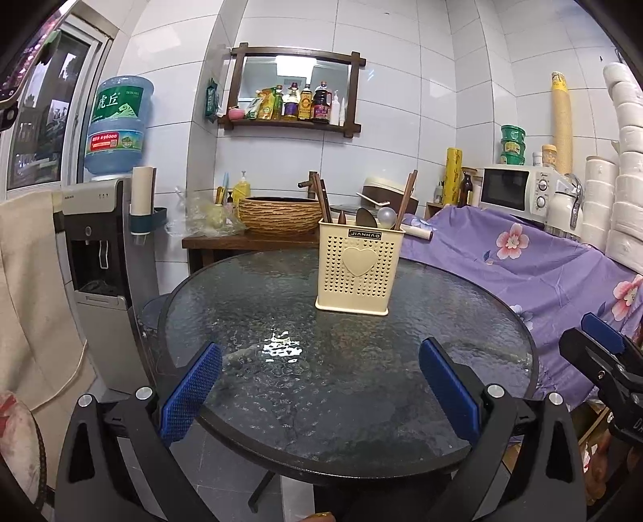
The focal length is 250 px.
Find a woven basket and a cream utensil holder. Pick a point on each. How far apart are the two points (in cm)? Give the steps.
Woven basket: at (280, 216), depth ≈ 92.3 cm
Cream utensil holder: at (358, 258), depth ≈ 40.1 cm
Offset in the image plane ≈ 28.6 cm
Depth offset = 92.3 - 40.1 = 52.2 cm
Distance = sqrt(offset in the image plane^2 + depth offset^2) = sqrt(28.6^2 + 52.2^2) = 59.5 cm
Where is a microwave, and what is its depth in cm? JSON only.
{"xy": [517, 191], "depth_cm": 81.4}
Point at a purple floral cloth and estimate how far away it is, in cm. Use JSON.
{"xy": [525, 278], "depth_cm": 65.0}
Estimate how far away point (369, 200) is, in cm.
104.3
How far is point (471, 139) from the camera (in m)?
1.168
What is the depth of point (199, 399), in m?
0.082
